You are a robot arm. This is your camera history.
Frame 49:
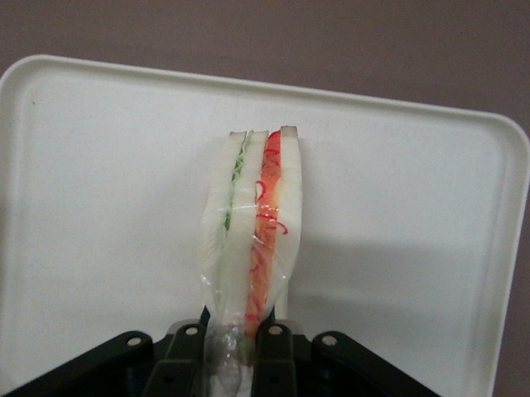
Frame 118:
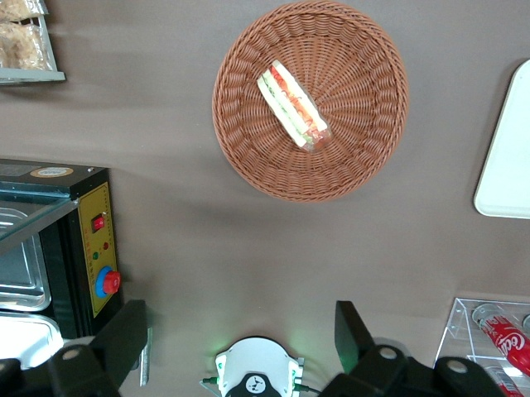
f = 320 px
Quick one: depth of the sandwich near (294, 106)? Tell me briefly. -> It's roughly 45 cm from the lens.
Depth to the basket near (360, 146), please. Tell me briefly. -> I'd estimate 54 cm.
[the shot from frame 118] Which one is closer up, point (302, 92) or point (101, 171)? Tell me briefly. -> Point (302, 92) is closer to the camera.
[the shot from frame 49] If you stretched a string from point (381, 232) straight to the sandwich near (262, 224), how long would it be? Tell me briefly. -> The distance is about 13 cm.
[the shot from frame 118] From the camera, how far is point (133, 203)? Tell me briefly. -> I'd say 61 cm.
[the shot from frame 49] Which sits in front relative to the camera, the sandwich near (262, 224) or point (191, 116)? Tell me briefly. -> The sandwich near (262, 224) is in front.
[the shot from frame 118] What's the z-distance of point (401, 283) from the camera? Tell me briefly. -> Its depth is about 65 cm.
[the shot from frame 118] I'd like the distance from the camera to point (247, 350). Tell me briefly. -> 68 cm from the camera.
